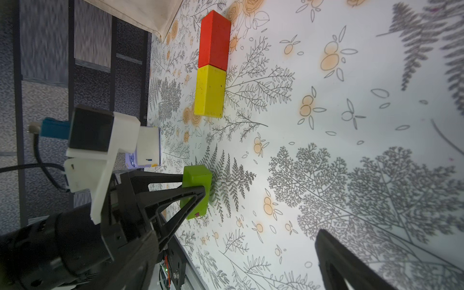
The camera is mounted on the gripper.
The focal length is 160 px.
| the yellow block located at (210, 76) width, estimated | 0.039 meters |
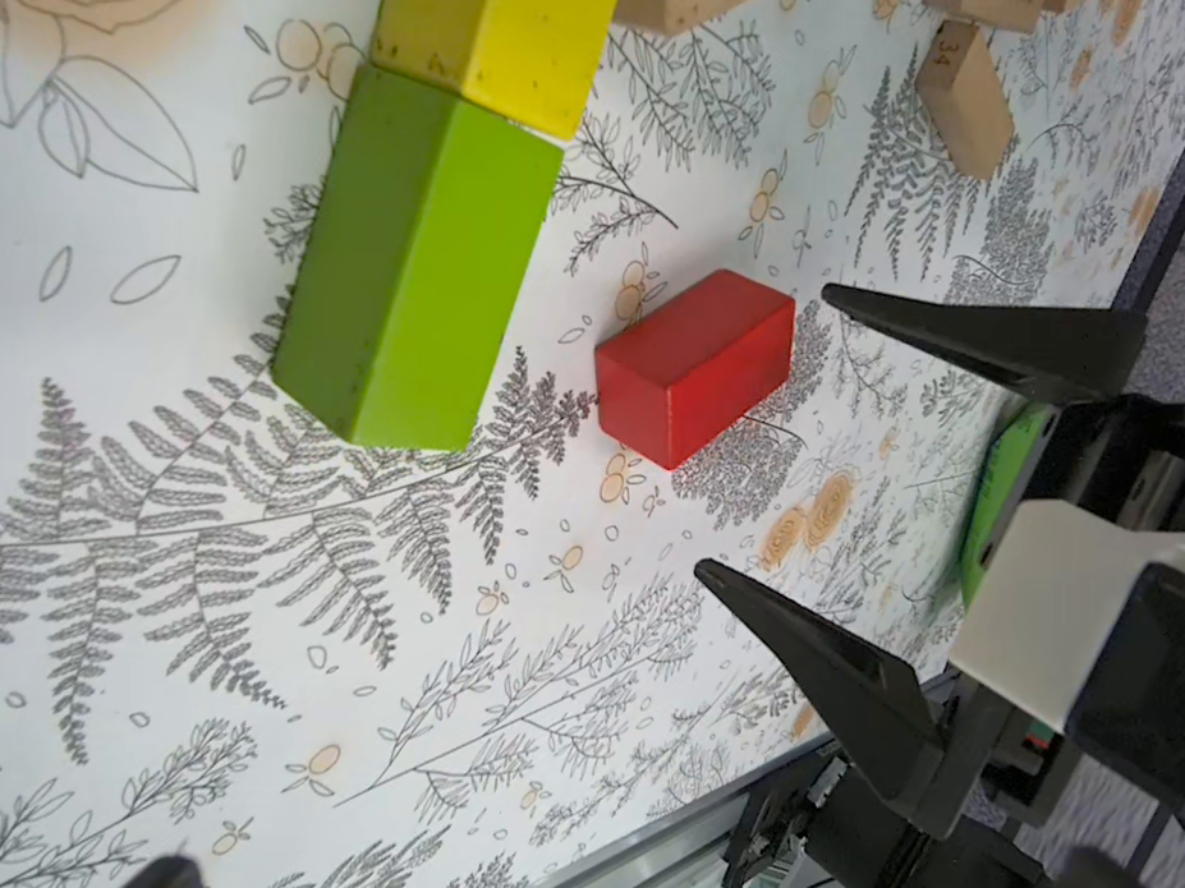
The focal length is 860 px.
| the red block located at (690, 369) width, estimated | 0.038 meters |
